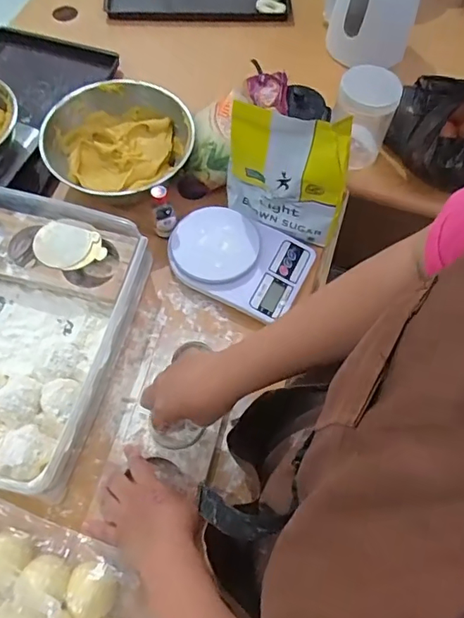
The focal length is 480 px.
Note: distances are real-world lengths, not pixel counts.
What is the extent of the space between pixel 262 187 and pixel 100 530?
47.0cm

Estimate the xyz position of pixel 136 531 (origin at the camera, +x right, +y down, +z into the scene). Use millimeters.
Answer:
(-94, 218, 468)

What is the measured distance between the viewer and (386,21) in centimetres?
106.7

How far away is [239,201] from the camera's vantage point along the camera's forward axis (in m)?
0.728

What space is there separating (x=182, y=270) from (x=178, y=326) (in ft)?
0.255

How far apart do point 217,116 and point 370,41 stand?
2.256 feet

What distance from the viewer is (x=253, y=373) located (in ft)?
1.543

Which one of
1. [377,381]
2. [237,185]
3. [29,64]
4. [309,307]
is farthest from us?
[29,64]

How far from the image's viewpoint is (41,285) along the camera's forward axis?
66.2 cm

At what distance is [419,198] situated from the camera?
772 millimetres

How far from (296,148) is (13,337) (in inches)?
17.37

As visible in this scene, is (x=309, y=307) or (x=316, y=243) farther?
(x=316, y=243)

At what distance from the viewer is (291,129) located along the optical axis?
0.574m

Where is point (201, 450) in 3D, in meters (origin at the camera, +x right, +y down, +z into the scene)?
(-0.037, 0.171, 0.574)

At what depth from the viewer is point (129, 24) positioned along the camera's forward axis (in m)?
0.944

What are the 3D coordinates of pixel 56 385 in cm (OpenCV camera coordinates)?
(-21.2, 9.2, 57.8)

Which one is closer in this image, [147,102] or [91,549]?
[91,549]

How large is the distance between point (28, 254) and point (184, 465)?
36.8 cm

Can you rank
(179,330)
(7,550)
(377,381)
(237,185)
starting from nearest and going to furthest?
1. (377,381)
2. (7,550)
3. (179,330)
4. (237,185)

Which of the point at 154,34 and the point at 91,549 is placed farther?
the point at 154,34

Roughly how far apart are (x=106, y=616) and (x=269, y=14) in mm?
1032

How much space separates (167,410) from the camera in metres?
0.493

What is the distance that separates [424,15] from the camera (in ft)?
3.455
